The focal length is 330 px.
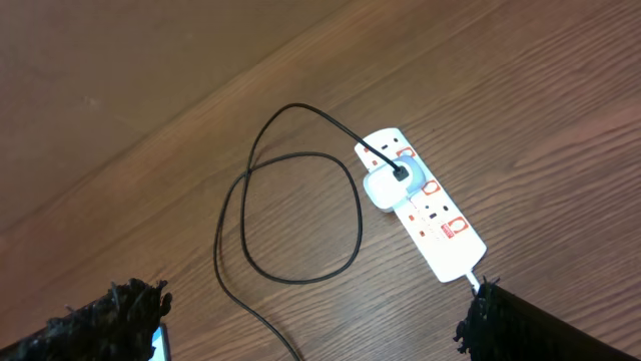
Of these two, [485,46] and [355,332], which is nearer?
[355,332]

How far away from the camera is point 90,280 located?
1.812 ft

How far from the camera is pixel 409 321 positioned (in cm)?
38.2

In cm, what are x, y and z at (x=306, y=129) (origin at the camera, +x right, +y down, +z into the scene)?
(-1.6, -7.6, 50.9)

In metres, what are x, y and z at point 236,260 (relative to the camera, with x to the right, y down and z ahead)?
(-0.118, 0.119, 0.477)

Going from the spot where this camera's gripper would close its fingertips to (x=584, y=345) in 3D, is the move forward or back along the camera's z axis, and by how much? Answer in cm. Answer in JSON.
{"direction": "back", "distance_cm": 3.5}

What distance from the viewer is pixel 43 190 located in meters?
0.62

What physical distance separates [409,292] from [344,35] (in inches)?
16.21

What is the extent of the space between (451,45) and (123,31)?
1.530ft

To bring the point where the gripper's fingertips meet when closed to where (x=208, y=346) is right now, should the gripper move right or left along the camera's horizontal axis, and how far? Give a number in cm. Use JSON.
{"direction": "left", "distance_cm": 15.1}

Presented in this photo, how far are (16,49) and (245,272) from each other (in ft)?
1.36

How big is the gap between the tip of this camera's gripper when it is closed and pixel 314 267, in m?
0.35

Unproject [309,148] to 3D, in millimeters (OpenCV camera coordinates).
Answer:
(-12, -46, 496)

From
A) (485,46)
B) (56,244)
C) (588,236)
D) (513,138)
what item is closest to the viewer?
(588,236)

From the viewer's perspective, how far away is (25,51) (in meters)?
0.42

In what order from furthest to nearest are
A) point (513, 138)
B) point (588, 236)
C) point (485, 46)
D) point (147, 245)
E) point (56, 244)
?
point (56, 244)
point (147, 245)
point (485, 46)
point (513, 138)
point (588, 236)

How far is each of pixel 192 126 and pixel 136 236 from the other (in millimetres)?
211

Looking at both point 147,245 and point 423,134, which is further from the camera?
point 147,245

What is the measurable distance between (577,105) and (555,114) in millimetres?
26

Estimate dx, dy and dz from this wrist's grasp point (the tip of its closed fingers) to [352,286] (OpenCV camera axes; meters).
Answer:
(0.044, 0.102, 0.320)

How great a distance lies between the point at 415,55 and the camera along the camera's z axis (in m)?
0.49

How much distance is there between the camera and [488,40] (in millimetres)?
458

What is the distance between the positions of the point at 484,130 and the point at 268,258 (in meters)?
0.34

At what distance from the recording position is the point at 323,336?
1.335 feet

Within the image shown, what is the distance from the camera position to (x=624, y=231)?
34.3 centimetres

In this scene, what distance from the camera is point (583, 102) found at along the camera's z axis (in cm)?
39.3

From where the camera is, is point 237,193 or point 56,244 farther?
point 56,244
